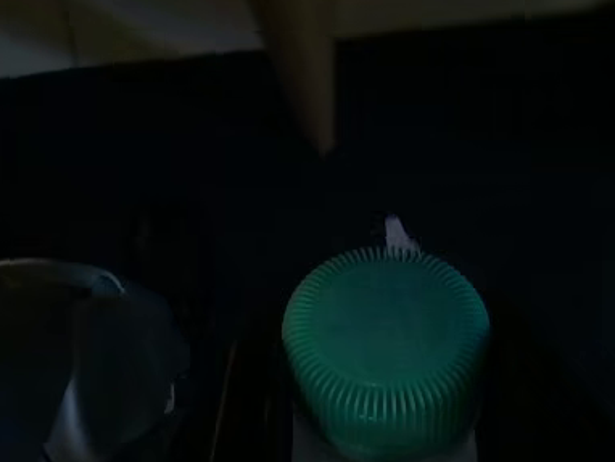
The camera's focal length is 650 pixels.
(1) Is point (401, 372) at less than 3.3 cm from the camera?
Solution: no
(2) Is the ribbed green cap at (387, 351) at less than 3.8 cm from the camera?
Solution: no
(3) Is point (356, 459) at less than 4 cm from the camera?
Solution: no
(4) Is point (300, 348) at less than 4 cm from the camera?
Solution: no
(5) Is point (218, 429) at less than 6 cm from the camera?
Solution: no
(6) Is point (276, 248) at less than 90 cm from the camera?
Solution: yes
